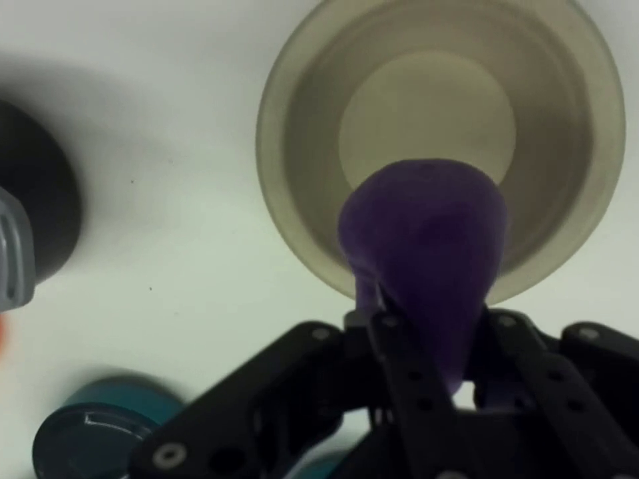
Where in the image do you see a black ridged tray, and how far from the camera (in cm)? Not visible.
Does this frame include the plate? Yes.
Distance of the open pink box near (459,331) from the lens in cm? Not found.
